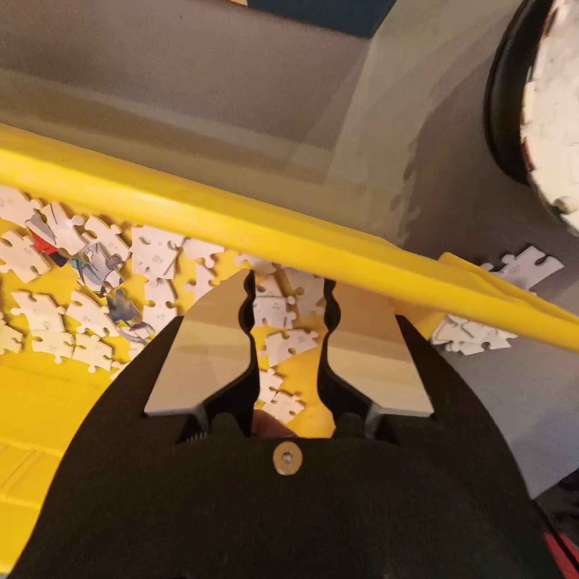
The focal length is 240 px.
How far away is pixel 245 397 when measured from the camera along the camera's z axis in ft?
0.237

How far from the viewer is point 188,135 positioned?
0.118 meters

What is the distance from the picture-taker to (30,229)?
0.452 feet

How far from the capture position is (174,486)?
0.045 m

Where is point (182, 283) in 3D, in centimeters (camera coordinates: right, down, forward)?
(-6.7, -0.3, 15.2)

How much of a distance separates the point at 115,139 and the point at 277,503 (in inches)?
6.31

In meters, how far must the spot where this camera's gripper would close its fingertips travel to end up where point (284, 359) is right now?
0.069

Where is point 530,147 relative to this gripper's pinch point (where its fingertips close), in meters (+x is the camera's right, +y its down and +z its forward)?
(0.075, -0.034, -0.067)

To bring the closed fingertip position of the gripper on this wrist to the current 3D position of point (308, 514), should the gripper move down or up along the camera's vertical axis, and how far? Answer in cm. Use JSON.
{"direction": "down", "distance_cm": 4.9}

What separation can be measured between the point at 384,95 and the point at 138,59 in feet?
0.355

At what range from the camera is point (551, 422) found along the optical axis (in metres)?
0.196

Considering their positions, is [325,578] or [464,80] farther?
[464,80]

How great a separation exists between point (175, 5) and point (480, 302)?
15.0 cm

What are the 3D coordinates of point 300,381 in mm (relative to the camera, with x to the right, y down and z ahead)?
(9, 71, 187)

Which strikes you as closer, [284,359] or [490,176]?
[490,176]

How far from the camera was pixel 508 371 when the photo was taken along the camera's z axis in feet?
0.573

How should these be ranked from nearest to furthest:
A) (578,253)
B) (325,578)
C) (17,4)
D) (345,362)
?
1. (325,578)
2. (345,362)
3. (17,4)
4. (578,253)

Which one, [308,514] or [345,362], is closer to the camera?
[308,514]

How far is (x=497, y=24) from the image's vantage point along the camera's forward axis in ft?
0.311

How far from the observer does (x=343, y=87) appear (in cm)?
10.6

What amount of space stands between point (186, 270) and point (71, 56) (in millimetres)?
105

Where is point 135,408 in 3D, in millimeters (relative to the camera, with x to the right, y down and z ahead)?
(-39, 30, 62)

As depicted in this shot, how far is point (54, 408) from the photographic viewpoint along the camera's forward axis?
0.189 m

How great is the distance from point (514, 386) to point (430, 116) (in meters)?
0.197

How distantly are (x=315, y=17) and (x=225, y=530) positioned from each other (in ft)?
0.500

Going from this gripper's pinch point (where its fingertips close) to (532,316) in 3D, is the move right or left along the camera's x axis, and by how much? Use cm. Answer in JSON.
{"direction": "right", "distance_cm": 3.9}

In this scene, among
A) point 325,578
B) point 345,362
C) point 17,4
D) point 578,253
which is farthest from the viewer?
point 578,253
